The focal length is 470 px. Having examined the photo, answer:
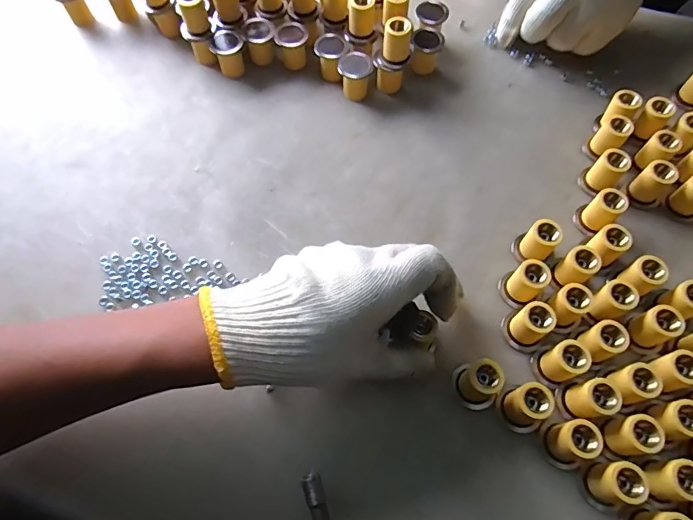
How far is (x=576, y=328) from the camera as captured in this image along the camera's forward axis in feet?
1.103

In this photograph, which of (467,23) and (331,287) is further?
(467,23)

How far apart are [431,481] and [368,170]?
241 mm

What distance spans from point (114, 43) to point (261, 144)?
206 mm

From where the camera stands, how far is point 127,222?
369 millimetres

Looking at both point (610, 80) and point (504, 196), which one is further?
point (610, 80)

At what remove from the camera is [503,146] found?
1.339ft

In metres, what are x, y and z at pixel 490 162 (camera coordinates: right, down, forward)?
(0.124, -0.084, 0.402)

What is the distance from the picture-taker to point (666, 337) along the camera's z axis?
1.008ft

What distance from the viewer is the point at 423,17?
0.432 metres

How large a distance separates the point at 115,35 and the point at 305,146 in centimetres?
24.8

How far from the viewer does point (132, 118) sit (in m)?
0.419

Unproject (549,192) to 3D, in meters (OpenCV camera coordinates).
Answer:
(0.170, -0.056, 0.388)

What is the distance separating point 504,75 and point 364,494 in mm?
379

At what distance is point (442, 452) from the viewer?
1.005 feet

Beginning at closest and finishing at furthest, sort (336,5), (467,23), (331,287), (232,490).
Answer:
(331,287) → (232,490) → (336,5) → (467,23)

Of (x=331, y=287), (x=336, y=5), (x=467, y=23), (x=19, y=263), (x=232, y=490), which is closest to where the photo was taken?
(x=331, y=287)

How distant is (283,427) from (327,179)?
0.198m

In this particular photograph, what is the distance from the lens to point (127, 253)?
0.354 metres

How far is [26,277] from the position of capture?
34.7 cm

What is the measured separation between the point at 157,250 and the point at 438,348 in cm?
22.3

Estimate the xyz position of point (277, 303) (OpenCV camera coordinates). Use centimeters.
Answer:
(-3.8, 2.4, 25.4)

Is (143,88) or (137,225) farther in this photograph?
(143,88)
